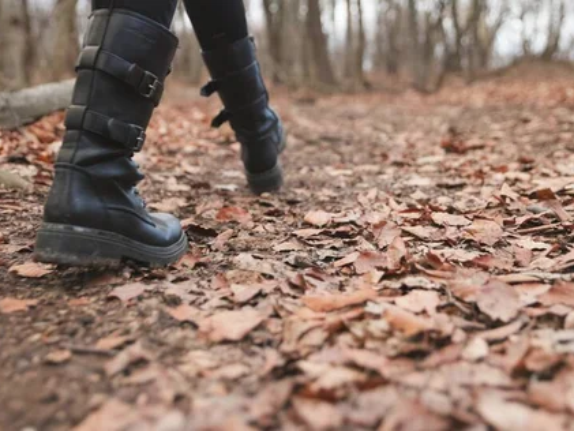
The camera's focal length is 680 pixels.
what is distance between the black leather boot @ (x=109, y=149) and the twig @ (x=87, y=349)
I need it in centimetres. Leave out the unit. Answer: 28.3
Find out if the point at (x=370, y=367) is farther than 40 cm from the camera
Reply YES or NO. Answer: YES
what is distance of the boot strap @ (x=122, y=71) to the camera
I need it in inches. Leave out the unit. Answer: 35.1
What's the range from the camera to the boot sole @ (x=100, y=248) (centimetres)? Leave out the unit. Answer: 90.7
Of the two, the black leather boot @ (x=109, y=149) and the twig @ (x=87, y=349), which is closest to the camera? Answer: twig
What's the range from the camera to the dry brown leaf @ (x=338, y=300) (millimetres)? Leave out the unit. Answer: 834
